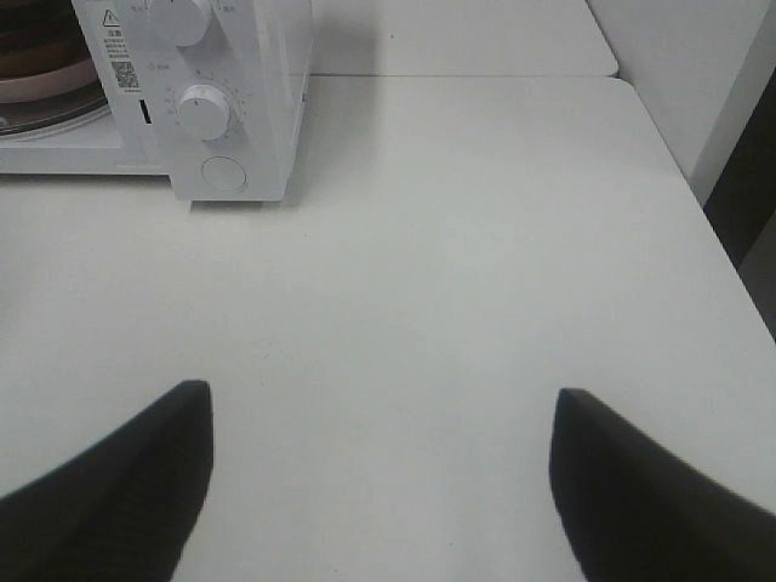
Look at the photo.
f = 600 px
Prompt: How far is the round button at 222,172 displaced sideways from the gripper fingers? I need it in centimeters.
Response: left 12.8 cm

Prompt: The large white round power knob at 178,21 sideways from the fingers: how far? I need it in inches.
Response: left 5.0 in

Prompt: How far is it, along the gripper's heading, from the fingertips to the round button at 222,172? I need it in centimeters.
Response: 39.3 cm

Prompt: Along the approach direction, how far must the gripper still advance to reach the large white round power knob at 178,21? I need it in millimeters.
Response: 324 mm

